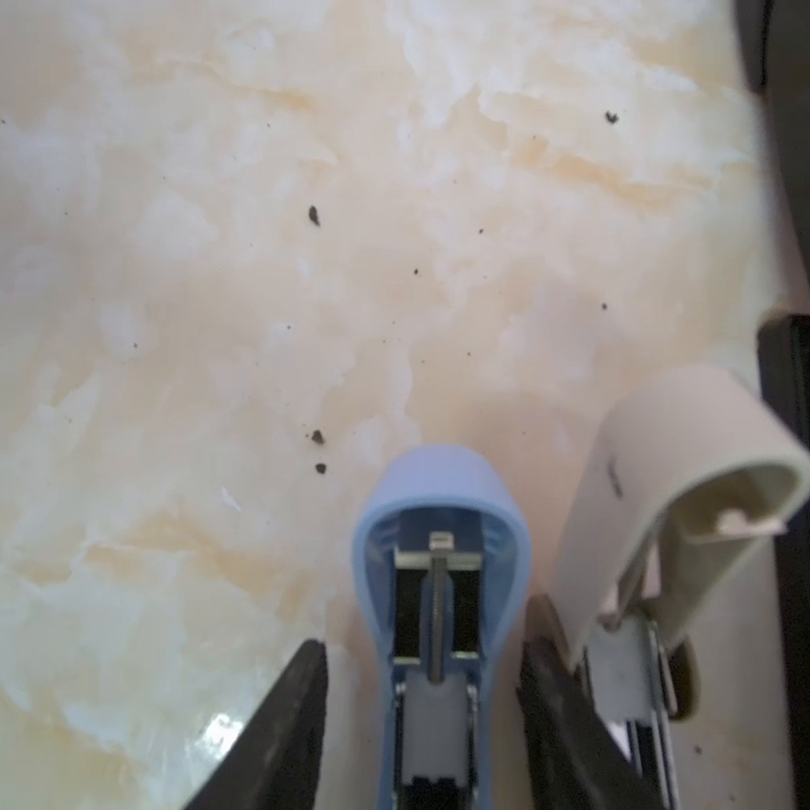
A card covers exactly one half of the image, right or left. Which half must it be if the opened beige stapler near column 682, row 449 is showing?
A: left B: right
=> A
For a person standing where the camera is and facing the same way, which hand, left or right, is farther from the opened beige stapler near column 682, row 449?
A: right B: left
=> B
